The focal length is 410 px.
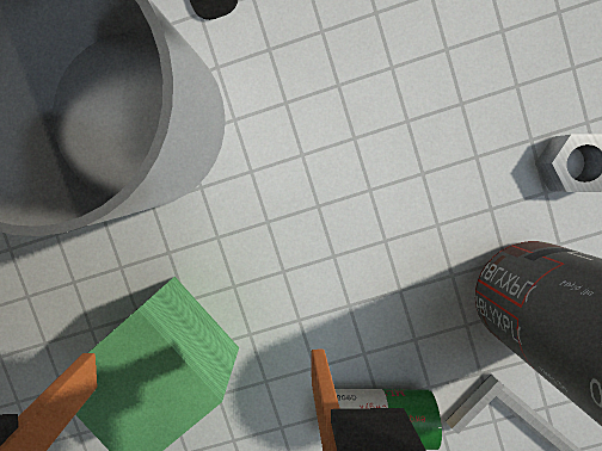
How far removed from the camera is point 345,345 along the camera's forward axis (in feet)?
0.708

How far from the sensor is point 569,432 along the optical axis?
0.734 ft

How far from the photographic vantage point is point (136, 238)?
0.207m

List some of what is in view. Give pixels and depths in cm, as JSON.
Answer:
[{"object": "nut", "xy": [593, 168], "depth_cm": 19.8}, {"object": "can", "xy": [582, 333], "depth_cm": 13.6}, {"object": "mug", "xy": [45, 86], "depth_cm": 18.3}, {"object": "block", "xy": [158, 376], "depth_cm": 16.4}, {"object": "hex key", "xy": [536, 425], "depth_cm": 21.5}]

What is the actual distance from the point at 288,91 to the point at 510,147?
11.0cm

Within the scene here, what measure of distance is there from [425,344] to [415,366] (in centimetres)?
1.3

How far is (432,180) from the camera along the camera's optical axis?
0.672ft

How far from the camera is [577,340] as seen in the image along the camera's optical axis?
13.7cm

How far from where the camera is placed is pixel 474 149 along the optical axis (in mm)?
203

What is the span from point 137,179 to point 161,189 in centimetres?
2.8

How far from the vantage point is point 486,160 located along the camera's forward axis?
0.668 ft

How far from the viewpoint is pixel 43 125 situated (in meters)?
0.186

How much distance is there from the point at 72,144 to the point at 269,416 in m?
0.172

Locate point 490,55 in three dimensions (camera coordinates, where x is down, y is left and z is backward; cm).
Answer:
(-8.1, -8.9, -19.7)

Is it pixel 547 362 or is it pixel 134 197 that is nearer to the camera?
pixel 134 197

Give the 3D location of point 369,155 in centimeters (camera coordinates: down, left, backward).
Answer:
(-3.4, -3.3, -20.3)
